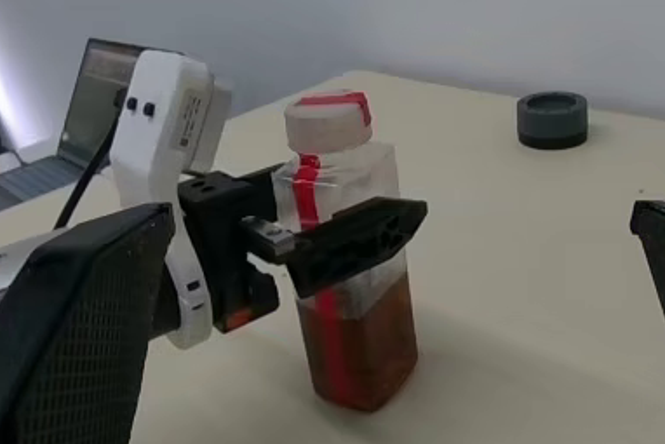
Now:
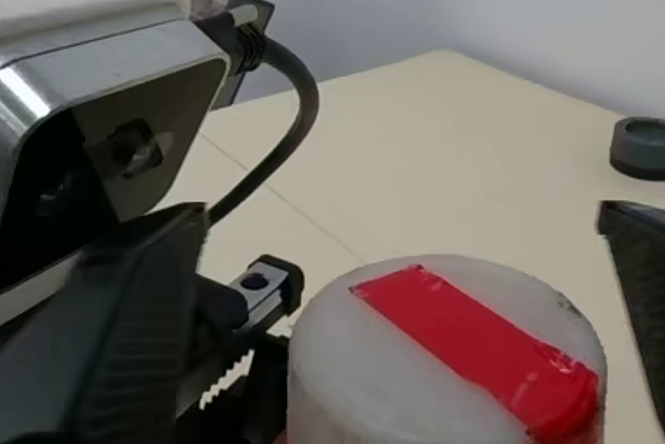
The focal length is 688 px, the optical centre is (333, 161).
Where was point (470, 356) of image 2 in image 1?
moved
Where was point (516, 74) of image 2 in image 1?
[423, 80]
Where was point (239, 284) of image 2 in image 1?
moved
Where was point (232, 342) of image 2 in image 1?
moved
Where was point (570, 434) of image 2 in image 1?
on the gripper
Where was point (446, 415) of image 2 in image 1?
moved
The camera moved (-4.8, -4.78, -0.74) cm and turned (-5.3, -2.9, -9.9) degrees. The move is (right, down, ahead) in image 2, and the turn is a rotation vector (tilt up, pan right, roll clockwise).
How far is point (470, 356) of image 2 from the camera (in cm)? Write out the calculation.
Same point in image 1: it moved, so can't triangulate
Estimated depth ~ 7.9 cm
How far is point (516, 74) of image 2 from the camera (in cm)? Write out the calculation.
Same point in image 1: (423, 80)
Lens distortion: small
Without the rotation = (423, 80) rotated by (5.3, 2.9, 9.9) degrees = (479, 34)
Shift in y = 34 - 74 = -40 px
Pixels from centre = 34 - 161 = -127 px
Depth = (focal length * move down - pixels from centre * move ahead) / shift = (688 * (-4.78) - (-127) * (-0.74)) / (-40) = (-3288.64 - 93.98) / (-40) = -3382.62 / (-40) = 84.6 cm
